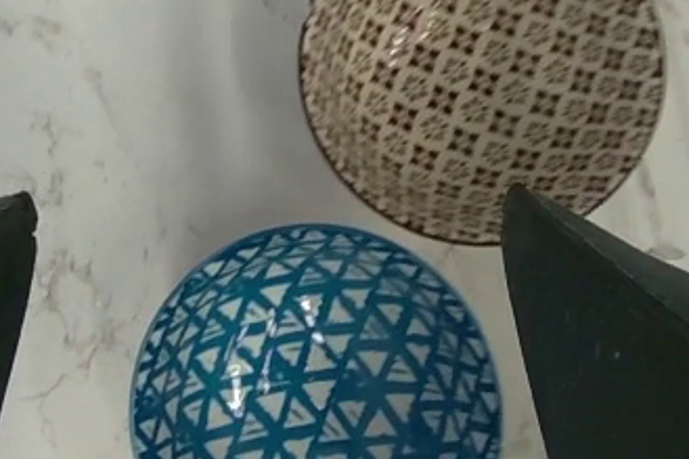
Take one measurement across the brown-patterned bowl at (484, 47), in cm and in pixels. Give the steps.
Actual size: about 11.7 cm
Edges: (308, 120), (653, 5)
Size in the image = sqrt((653 - 308)^2 + (120 - 5)^2) = 364 px
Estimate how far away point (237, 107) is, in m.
0.326
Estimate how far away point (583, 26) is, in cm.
28.8
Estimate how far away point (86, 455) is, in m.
0.314
